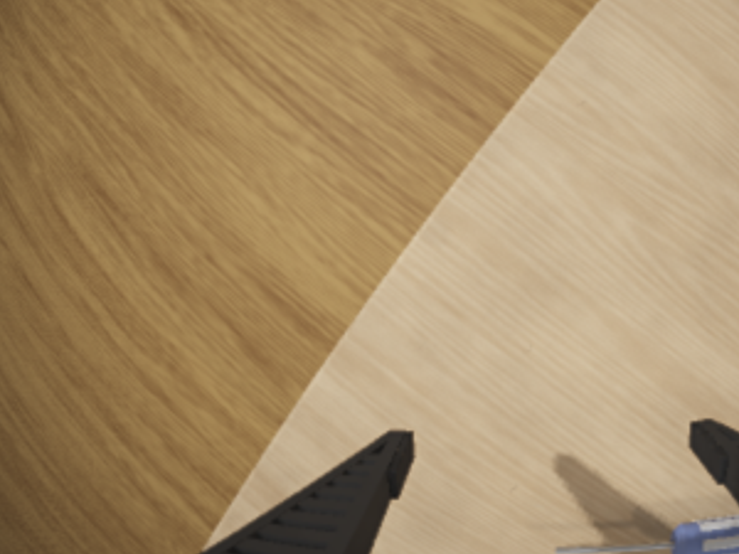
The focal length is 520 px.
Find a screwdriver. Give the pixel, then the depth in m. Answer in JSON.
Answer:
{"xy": [695, 542], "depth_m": 0.156}

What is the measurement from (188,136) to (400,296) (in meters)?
1.239

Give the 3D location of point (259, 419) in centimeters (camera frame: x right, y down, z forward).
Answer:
(-29.4, 36.2, 129.3)

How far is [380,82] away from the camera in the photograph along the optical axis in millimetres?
1100

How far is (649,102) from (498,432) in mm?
140

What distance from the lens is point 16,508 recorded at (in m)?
1.817

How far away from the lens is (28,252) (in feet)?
5.070

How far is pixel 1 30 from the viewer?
1.565 meters

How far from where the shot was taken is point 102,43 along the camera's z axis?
4.483ft

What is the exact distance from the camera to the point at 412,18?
1.063 meters

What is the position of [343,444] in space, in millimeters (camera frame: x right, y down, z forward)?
(-13, 71, 214)

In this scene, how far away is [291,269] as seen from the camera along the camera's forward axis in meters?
1.213

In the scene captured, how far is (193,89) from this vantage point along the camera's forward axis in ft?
4.137
